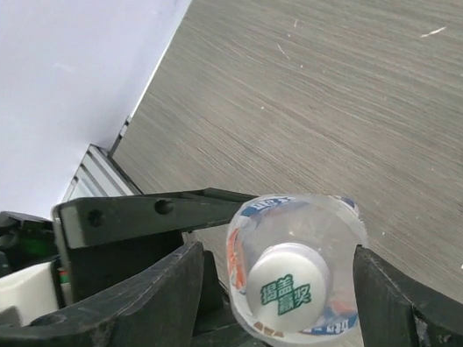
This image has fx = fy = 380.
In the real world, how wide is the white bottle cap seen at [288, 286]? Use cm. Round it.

3 cm

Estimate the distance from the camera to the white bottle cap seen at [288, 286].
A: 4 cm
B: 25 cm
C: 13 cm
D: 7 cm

C

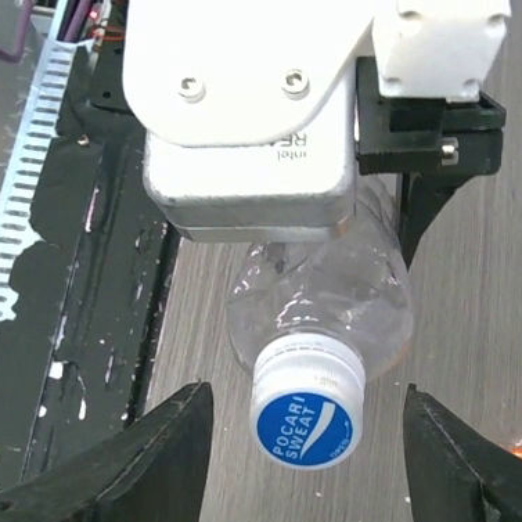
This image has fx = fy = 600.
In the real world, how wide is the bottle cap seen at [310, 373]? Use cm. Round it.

3 cm

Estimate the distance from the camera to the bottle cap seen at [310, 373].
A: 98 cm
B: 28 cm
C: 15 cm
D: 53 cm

C

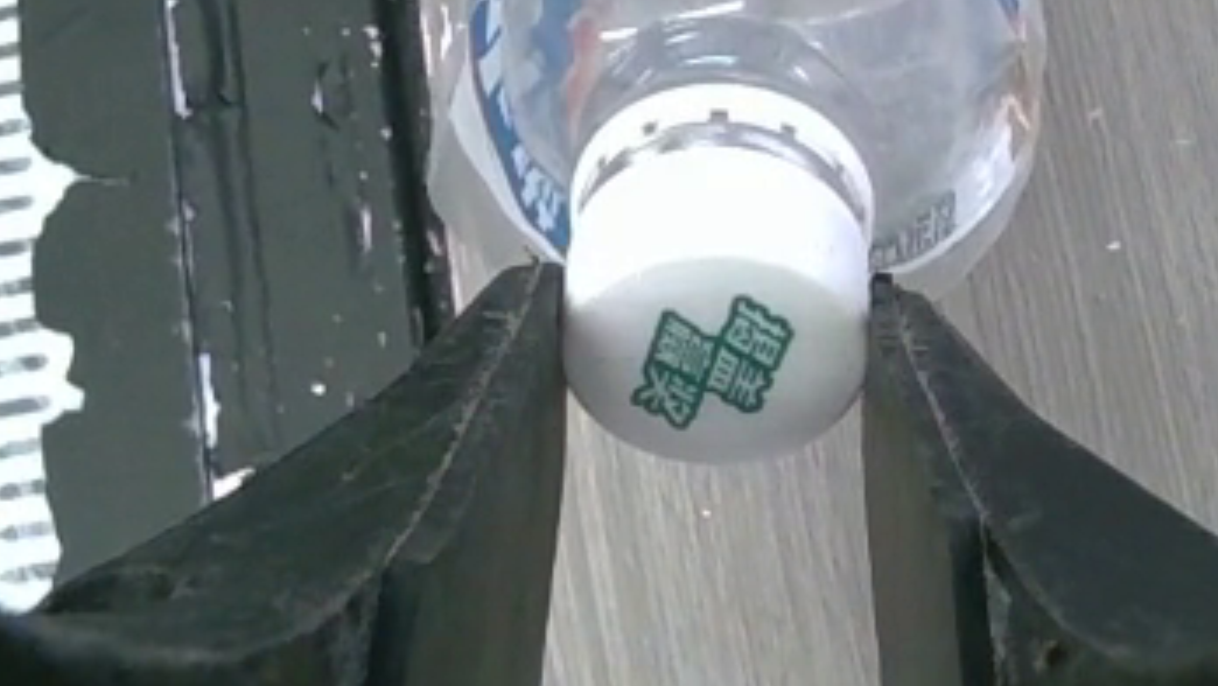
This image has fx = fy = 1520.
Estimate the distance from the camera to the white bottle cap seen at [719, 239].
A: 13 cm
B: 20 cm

A

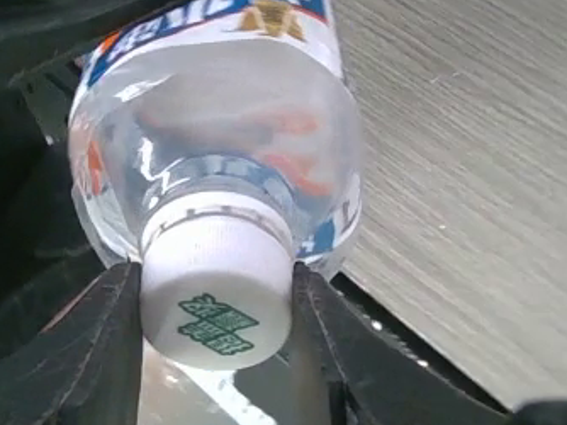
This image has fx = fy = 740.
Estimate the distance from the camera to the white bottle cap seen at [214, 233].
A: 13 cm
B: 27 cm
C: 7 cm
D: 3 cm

A

